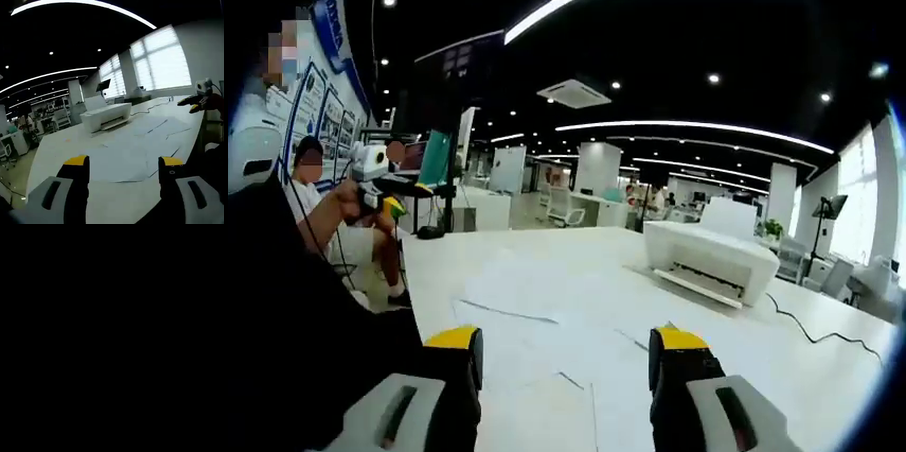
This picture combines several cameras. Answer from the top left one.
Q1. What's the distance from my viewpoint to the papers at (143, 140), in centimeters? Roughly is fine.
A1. 45 cm.

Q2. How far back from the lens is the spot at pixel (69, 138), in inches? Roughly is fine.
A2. The camera is 28 in from the spot at pixel (69, 138).

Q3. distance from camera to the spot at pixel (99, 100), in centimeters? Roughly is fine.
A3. Somewhere near 107 cm.

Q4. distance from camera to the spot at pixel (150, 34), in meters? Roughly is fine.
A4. It's roughly 2.12 m from the lens.

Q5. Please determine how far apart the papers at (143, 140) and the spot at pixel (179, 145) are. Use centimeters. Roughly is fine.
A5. It comes to 18 cm.

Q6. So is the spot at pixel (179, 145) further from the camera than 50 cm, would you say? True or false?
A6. False

